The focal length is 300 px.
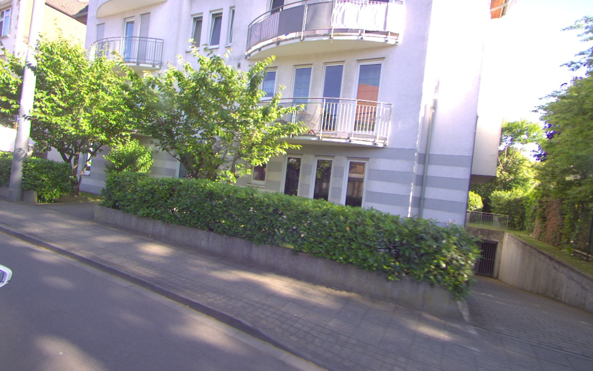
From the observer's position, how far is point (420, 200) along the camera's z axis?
8701 millimetres

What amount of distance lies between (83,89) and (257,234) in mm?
8923

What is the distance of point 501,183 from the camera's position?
2755cm

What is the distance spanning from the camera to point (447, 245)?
392cm

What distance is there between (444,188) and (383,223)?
4612 millimetres

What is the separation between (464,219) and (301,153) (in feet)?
16.4

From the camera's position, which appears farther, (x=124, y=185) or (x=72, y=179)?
(x=72, y=179)

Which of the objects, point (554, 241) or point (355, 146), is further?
point (554, 241)

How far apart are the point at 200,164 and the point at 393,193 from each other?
5407 mm

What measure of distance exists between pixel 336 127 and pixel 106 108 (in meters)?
7.64

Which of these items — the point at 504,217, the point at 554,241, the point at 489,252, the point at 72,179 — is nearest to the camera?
the point at 72,179

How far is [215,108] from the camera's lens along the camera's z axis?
6.86 meters

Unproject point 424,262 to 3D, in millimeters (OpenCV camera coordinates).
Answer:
(2051, 1058, 4920)

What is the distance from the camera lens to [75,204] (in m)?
9.32

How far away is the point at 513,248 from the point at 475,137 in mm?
11304

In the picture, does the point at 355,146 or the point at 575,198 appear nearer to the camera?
the point at 355,146

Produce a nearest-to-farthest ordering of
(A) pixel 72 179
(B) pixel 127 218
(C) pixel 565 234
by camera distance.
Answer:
1. (B) pixel 127 218
2. (A) pixel 72 179
3. (C) pixel 565 234

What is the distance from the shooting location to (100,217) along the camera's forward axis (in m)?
7.26

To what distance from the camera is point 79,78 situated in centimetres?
956

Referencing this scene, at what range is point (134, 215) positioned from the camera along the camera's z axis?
22.1 feet

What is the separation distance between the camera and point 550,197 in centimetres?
1505

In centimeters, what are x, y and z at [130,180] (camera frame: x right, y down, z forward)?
(-387, -31, 704)

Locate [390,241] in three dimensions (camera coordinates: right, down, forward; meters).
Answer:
(1.32, 0.66, 4.34)
